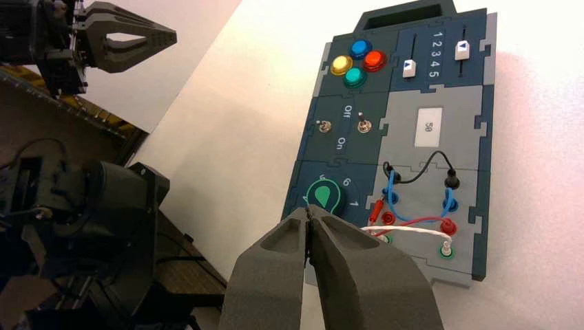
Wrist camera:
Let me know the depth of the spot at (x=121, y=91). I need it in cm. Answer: The depth is 72.3 cm.
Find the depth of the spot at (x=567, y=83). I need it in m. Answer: The camera is 0.354 m from the spot at (x=567, y=83).
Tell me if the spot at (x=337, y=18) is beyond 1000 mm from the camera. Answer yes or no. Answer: no
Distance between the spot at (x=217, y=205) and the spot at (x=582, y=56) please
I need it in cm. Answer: Just about 59.1 cm.
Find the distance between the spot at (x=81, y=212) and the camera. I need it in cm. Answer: Somewhere near 43.2 cm.
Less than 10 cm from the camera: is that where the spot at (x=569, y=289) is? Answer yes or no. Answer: no
